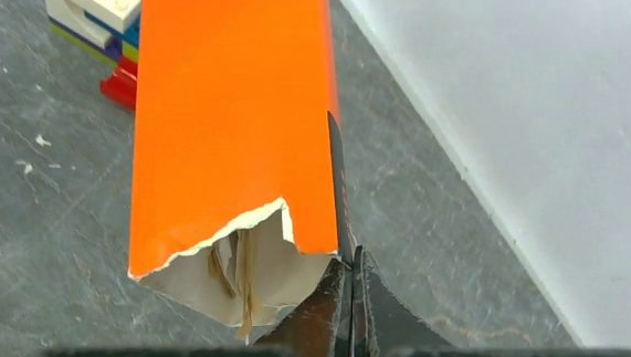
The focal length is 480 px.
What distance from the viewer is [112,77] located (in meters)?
0.414

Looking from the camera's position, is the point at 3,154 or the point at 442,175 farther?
the point at 442,175

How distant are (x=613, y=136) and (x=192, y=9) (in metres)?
0.423

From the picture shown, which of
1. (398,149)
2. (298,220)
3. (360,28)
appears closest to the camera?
(298,220)

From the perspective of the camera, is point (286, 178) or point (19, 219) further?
point (19, 219)

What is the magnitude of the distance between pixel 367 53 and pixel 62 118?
32.0 cm

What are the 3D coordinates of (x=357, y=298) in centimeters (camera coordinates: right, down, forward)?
(0.9, 2.6, 10.2)

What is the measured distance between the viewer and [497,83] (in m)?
0.494

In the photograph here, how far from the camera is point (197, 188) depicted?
0.122 m

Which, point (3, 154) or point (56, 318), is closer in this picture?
point (56, 318)

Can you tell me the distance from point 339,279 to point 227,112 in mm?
53

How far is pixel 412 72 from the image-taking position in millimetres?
569

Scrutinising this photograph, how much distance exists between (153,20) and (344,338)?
10.7 cm

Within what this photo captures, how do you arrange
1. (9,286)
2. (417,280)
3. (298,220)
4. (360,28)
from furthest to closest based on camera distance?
(360,28), (417,280), (9,286), (298,220)

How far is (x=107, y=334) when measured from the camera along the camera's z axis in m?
0.369

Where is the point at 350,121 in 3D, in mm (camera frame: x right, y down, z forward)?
(40, -62, 521)

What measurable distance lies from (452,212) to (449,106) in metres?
0.125

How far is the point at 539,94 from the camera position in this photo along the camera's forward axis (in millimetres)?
464

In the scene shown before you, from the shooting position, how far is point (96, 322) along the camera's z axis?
1.211ft

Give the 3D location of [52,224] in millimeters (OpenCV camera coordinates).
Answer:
(-200, 36, 382)

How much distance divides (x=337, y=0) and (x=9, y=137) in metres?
0.363

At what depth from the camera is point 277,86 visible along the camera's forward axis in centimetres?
13.1

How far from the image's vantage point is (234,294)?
0.153 meters
